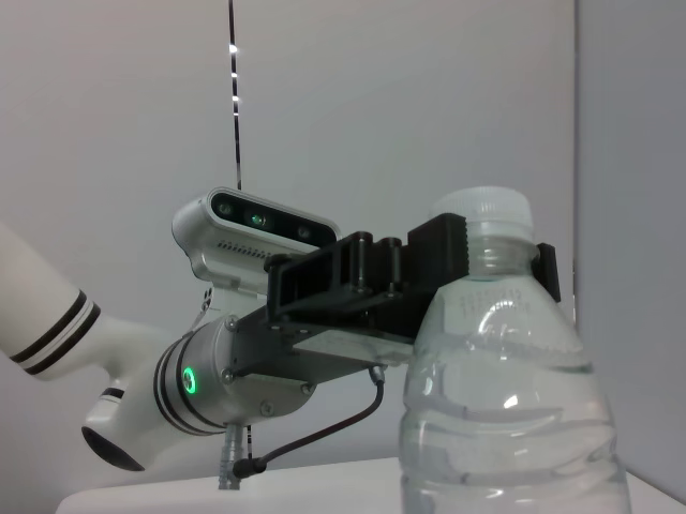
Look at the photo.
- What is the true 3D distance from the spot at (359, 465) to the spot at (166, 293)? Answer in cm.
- Just about 30.1 cm.
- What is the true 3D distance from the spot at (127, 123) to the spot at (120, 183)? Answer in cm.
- Just about 6.6 cm.
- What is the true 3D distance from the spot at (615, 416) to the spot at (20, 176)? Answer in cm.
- Just about 70.8 cm.
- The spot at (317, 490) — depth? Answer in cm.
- 69.1 cm from the camera.
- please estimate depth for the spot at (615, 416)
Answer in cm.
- Maybe 75.1 cm.
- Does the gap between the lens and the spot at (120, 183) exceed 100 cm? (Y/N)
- N
